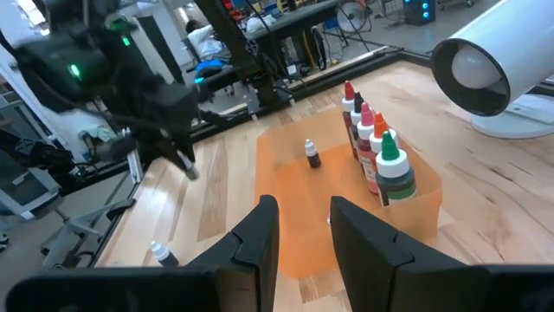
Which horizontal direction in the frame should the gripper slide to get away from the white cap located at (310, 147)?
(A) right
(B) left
B

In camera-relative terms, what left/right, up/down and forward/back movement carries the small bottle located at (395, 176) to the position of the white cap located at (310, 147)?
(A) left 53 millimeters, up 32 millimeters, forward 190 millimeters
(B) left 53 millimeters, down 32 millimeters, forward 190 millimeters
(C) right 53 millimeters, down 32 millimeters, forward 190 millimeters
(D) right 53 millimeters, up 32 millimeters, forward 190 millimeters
A

